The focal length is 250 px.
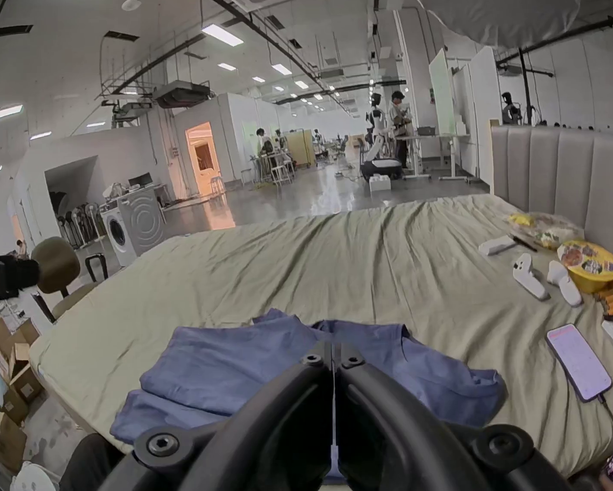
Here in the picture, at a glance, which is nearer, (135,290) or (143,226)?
(135,290)

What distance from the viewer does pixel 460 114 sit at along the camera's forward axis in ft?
9.828

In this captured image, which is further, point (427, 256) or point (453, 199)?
point (453, 199)

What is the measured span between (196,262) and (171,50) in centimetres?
560.0

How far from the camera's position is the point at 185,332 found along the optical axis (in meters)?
0.522

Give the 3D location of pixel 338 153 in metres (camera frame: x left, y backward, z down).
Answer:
(-0.924, -6.988, -2.751)

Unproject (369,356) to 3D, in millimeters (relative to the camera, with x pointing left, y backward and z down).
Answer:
(-103, -378, 189)

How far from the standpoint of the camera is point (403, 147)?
390.1 cm

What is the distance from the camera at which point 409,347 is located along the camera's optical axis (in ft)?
1.194

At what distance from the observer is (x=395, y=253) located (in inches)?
26.82

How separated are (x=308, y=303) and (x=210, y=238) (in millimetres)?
848

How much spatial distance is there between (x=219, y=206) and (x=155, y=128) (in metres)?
4.112

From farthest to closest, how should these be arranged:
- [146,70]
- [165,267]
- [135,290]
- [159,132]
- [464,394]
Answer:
1. [159,132]
2. [146,70]
3. [165,267]
4. [135,290]
5. [464,394]

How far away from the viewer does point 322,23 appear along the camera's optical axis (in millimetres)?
5337

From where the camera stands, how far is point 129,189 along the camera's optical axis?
95.58 inches

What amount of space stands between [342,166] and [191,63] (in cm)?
581.6

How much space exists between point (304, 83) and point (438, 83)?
4767 mm

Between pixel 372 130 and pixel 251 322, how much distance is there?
4.065 metres

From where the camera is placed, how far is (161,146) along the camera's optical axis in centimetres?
642.2

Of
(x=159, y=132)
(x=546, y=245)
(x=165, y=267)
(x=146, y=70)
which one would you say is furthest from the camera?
(x=159, y=132)

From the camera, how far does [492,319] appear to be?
36.1 cm

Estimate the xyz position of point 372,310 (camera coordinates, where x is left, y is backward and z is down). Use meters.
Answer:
(-0.138, -0.490, 0.137)

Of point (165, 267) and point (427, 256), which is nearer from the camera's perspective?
point (427, 256)
